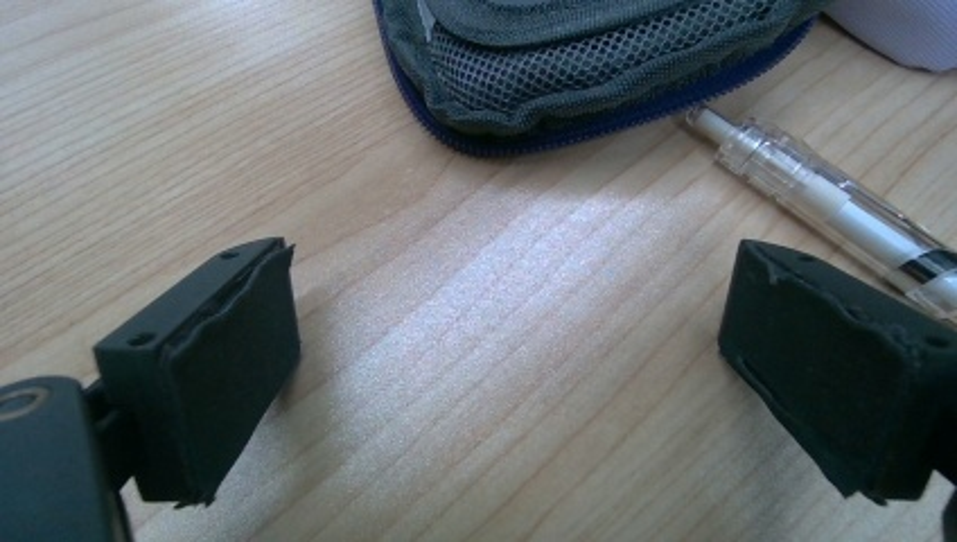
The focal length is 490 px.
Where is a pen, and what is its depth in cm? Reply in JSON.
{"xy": [838, 208], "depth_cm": 10.4}
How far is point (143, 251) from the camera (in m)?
0.106
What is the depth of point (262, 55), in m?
0.129
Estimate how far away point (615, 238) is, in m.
0.109
